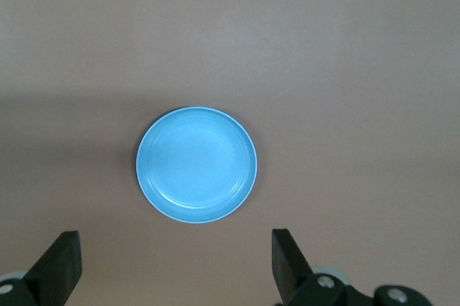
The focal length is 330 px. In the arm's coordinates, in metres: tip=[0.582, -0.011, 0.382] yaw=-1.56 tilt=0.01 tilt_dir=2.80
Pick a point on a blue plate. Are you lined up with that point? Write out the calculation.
Blue plate: pixel (197, 164)
Going straight down, the gripper lands at: (190, 124)
Gap right in the picture ≈ 0.010 m
Gap up in the picture ≈ -0.070 m
Picture right, in the arm's axes = (cos(yaw), sin(yaw)) = (cos(-1.56), sin(-1.56)) = (0.011, -1.000)
Picture up, in the arm's axes = (-sin(yaw), cos(yaw)) = (1.000, 0.011)
Move = gap right × picture right + gap up × picture up = 0.010 × (0.011, -1.000) + (-0.070) × (1.000, 0.011) = (-0.070, -0.011) m
Goal = tip + move = (0.582, -0.011) + (-0.070, -0.011) = (0.512, -0.022) m
Distance to move = √((-0.070)² + (-0.011)²) = 0.071 m
Lined up (within 0.02 m)? 0.071 ≥ 0.02, so no
